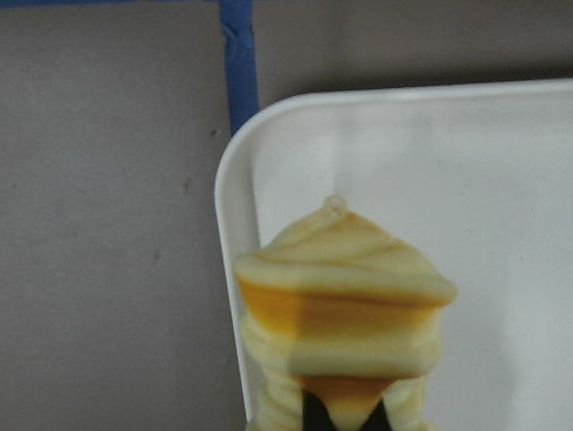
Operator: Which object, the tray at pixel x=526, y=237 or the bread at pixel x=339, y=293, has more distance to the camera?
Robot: the tray
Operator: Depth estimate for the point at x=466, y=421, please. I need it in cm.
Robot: about 21.2 centimetres
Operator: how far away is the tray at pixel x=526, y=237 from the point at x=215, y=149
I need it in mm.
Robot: about 111 millimetres
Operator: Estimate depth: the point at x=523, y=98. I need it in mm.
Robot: about 163 millimetres
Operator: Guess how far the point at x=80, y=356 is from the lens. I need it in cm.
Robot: about 22.1 centimetres
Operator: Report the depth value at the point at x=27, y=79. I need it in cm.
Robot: about 17.9 centimetres
